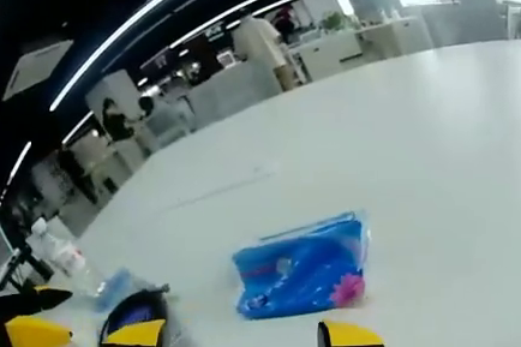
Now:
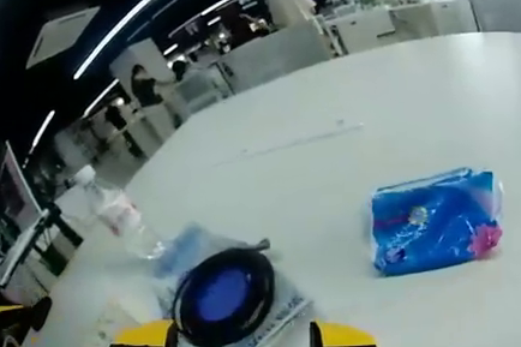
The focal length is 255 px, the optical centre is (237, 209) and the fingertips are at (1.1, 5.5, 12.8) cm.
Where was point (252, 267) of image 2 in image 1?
[153, 306]
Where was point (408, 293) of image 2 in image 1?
[266, 335]
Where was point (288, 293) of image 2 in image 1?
[175, 330]
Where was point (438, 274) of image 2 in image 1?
[299, 319]
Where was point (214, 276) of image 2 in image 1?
[128, 313]
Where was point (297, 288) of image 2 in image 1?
[181, 326]
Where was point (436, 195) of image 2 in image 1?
[302, 246]
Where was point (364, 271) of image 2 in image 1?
[233, 315]
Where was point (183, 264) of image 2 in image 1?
[115, 301]
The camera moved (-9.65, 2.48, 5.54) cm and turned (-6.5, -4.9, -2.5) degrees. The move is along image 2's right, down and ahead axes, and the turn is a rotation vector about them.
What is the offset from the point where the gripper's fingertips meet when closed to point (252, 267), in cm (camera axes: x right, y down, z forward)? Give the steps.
Same point in image 1: (153, 306)
Lens distortion: too large to triangulate
Depth ≈ 24.6 cm
Right of the camera = (x - centre x) * depth / focal length = (252 - 237) * 24.6 / 255 = 1.4 cm
Down from the camera = (y - centre y) * depth / focal length = (267 - 209) * 24.6 / 255 = 5.6 cm
From the fingertips = (right, down, depth) - fingertips = (1.4, 5.6, 24.6) - (1.1, 5.5, 12.8) = (0.3, 0.1, 11.8) cm
Between the fingers? no
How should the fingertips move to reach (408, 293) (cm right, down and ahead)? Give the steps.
Same point in image 1: (266, 335)
Lens distortion: too large to triangulate
Depth ≈ 16.0 cm
Right of the camera ≈ 13.5 cm
Down from the camera ≈ 6.7 cm
From the fingertips = (right, down, depth) - fingertips = (13.5, 6.7, 16.0) - (1.1, 5.5, 12.8) = (12.4, 1.2, 3.2) cm
Between the fingers? no
